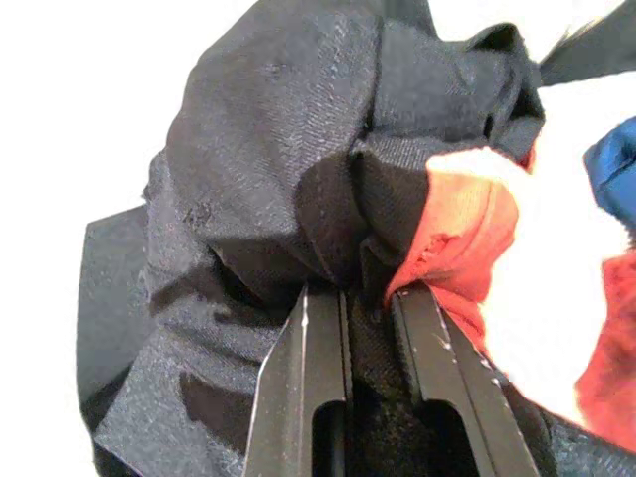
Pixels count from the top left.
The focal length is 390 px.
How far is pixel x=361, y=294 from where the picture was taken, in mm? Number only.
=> 102
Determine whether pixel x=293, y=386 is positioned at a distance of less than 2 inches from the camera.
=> No.
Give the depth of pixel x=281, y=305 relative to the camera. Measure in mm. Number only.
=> 114
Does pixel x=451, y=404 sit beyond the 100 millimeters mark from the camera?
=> No.
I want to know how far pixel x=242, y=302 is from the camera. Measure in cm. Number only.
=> 11.5
